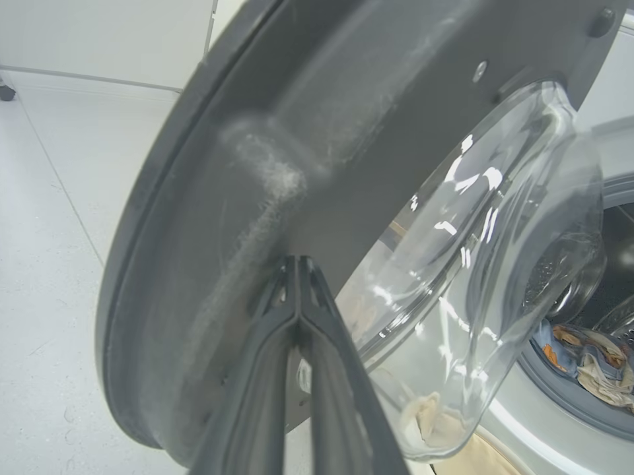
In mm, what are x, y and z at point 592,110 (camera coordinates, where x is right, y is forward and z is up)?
(310, 359, 143)

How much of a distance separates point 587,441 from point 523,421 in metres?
0.080

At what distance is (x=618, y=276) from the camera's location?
666 mm

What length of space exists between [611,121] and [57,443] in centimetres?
83.4

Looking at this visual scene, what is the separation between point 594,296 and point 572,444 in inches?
14.85

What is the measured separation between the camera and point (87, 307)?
643 mm

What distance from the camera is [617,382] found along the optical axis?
47.1cm

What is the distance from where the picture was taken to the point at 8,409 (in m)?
0.464

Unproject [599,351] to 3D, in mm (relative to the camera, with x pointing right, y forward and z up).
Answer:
(441, 508, -180)

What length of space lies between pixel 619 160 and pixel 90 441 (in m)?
0.804

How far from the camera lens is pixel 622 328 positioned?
67.2 cm

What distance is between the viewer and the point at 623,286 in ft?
2.178

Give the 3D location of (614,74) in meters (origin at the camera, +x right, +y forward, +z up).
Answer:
(0.321, 0.339, 0.176)

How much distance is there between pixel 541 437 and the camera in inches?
19.10

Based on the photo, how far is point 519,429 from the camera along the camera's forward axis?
49.8 centimetres

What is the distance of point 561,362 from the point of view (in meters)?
0.502

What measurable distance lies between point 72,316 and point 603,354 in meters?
0.934

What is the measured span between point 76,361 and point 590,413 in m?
0.806
